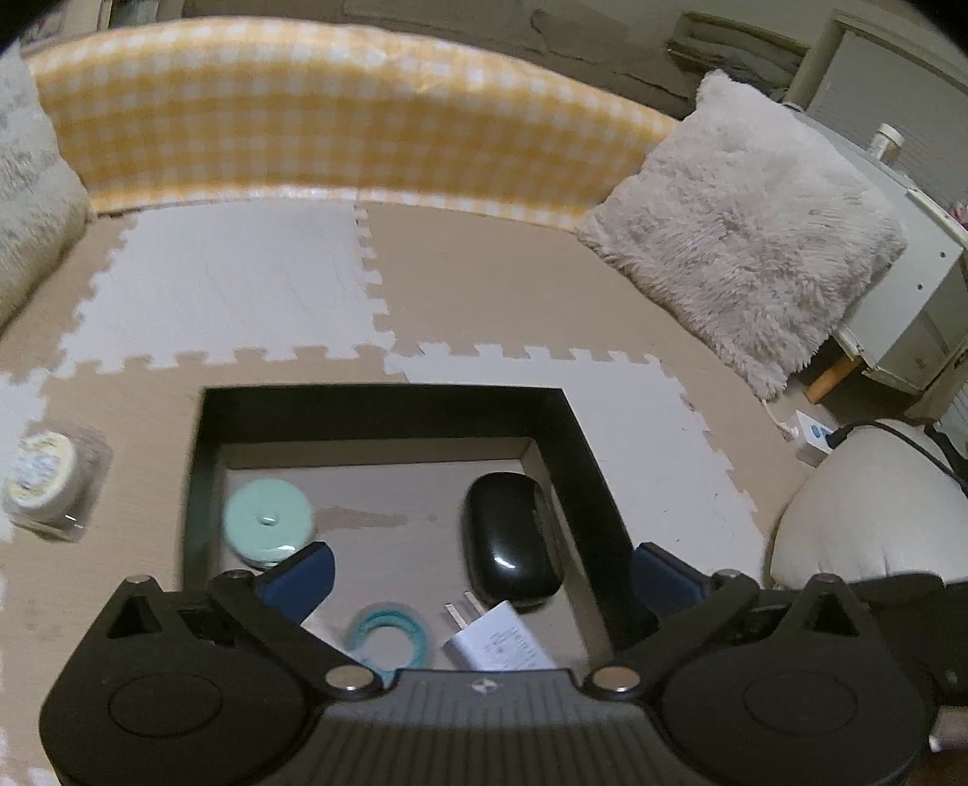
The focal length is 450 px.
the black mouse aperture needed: 5.1 cm
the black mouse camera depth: 22.6 cm
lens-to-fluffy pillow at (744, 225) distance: 42.6 cm
